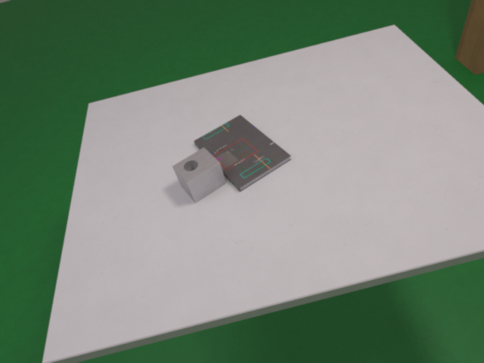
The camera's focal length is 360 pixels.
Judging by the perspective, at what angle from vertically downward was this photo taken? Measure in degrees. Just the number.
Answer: 43
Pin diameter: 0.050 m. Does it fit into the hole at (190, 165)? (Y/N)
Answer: N.
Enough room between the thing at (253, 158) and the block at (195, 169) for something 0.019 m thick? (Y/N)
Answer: N.
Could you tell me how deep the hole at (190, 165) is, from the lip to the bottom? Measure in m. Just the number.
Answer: 0.026
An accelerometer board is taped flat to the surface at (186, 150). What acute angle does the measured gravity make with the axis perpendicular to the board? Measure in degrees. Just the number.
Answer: 0
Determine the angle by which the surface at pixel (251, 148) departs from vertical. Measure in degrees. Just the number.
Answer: 90
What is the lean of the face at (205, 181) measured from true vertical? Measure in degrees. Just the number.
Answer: 0
